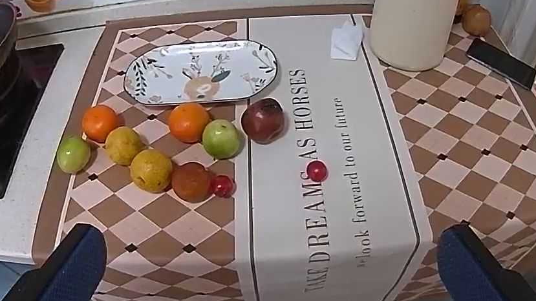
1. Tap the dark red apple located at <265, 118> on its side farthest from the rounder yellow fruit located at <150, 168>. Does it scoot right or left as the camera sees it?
Left.
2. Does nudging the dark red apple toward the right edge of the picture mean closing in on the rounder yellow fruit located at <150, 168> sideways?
No.
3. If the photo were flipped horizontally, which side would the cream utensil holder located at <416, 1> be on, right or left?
Left.
